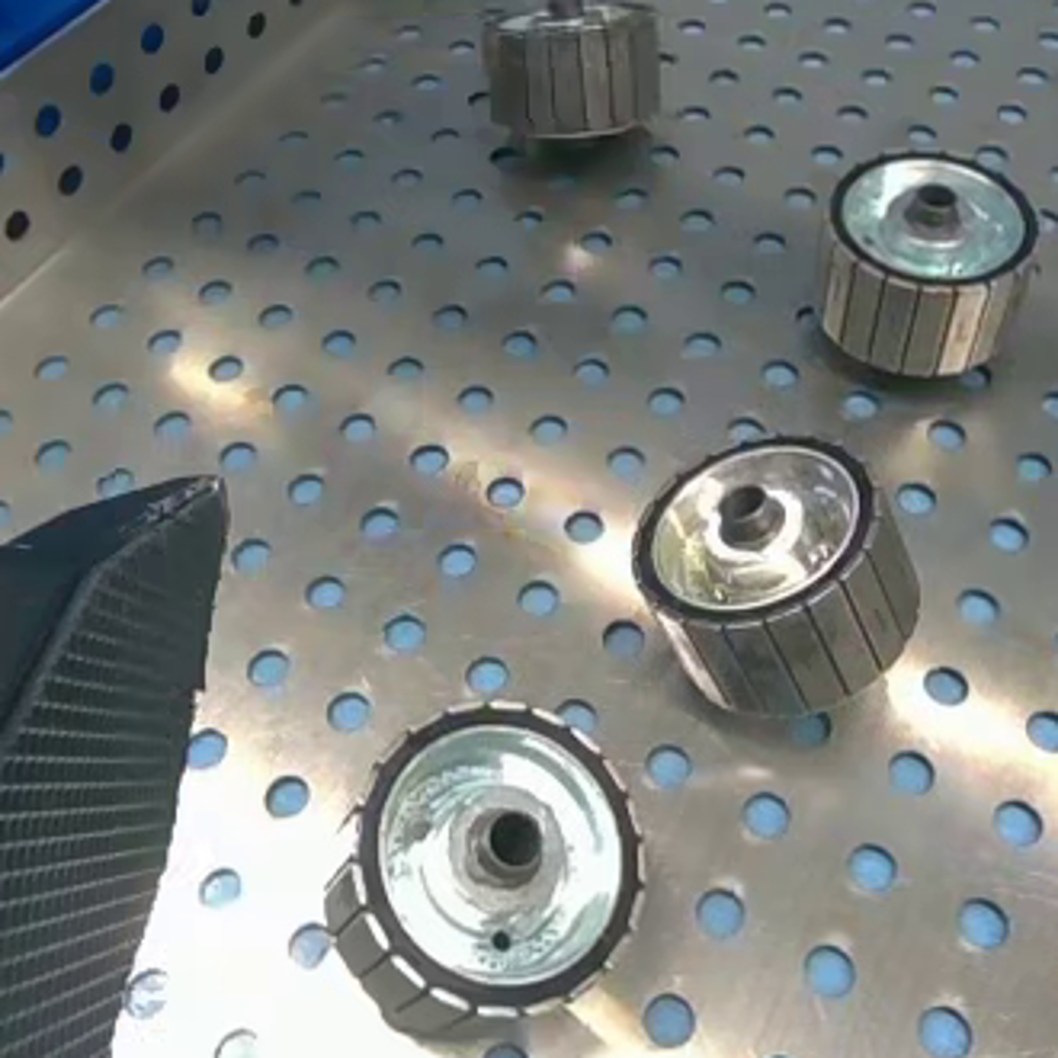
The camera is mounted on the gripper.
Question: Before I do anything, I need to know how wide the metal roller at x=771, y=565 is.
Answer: 36 mm

